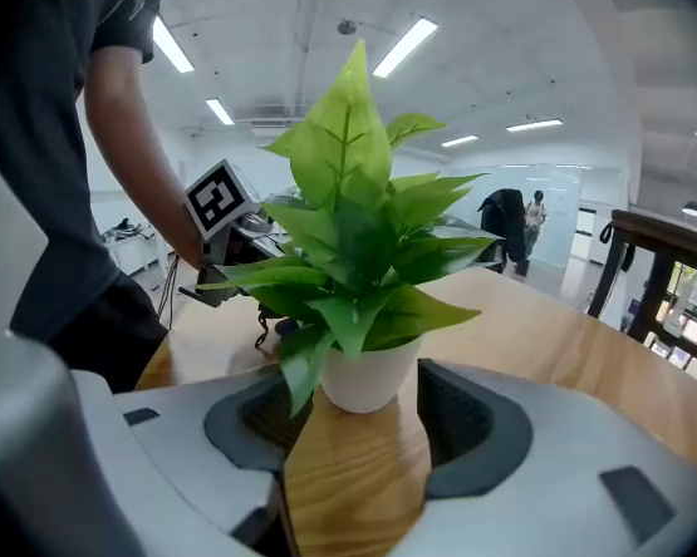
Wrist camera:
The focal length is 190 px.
Quick one: pixel <205, 183> or pixel <514, 241>, which is farther out from the camera? Answer: pixel <514, 241>
Say the depth of pixel <274, 246>. In inches, please. Answer: 9.0 inches
Which object, pixel <520, 200> or pixel <190, 251>, has more distance to the camera? Answer: pixel <520, 200>
